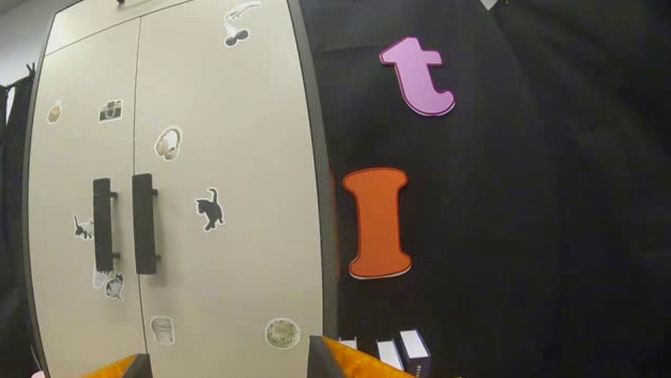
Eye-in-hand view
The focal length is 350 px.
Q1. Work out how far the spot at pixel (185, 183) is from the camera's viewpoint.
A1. The distance from the camera to the spot at pixel (185, 183) is 40.3 centimetres.

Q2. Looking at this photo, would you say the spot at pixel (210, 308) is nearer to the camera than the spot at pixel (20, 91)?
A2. yes

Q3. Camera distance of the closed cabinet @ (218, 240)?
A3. The distance between the lens and the closed cabinet @ (218, 240) is 39.4 centimetres.

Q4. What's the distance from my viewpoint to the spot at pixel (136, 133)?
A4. In this image, the depth of the spot at pixel (136, 133) is roughly 41.6 centimetres.

